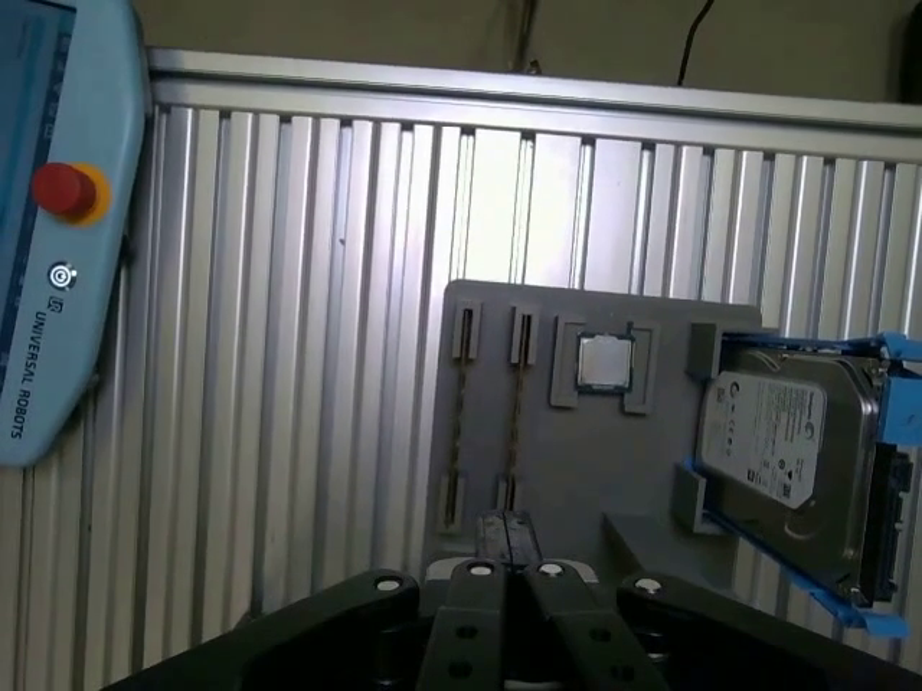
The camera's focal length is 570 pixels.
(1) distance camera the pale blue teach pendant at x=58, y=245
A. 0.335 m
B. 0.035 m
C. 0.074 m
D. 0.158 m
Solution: A. 0.335 m
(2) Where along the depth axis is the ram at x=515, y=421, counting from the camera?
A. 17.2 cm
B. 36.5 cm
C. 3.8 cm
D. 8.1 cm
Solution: B. 36.5 cm
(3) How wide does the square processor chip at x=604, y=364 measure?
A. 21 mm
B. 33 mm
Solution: B. 33 mm
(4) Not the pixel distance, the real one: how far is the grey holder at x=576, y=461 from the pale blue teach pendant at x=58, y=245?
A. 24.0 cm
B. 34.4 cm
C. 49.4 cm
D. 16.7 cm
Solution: B. 34.4 cm
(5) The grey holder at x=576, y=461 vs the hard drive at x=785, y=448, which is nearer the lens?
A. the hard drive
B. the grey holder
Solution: A. the hard drive
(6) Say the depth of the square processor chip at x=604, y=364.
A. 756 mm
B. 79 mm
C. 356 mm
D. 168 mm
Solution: C. 356 mm
